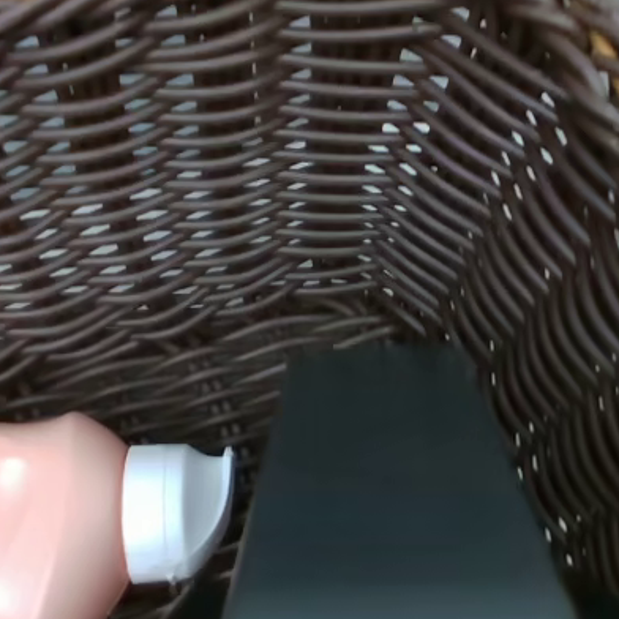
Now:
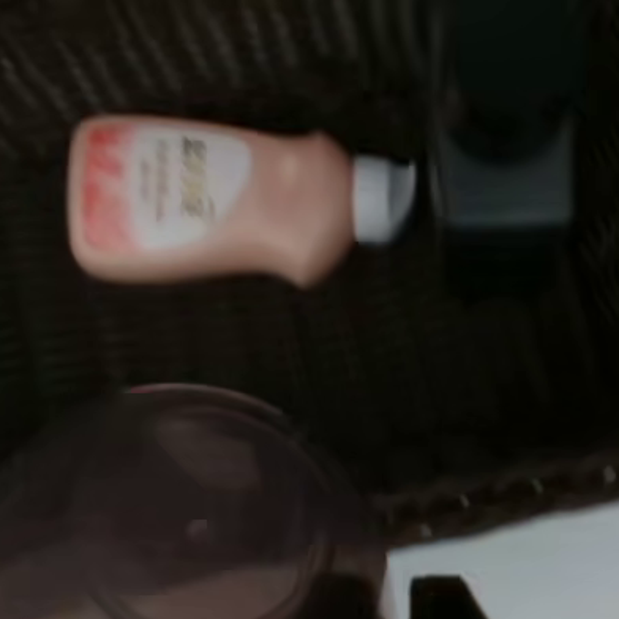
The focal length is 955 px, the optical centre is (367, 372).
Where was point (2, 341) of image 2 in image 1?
out of view
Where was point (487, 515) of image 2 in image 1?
out of view
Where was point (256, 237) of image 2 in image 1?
out of view
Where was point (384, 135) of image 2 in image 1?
[178, 403]
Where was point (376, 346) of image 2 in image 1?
out of view
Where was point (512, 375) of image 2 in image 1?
out of view
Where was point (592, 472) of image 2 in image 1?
out of view
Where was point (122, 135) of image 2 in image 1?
out of view
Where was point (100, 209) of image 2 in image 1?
out of view
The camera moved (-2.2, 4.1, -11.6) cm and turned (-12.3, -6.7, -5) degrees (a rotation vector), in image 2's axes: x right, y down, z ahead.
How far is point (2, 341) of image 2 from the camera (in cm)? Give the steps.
In image 1: out of view, so can't triangulate
Depth ~ 33.4 cm
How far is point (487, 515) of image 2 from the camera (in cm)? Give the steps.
In image 1: out of view, so can't triangulate
Depth ~ 21.7 cm
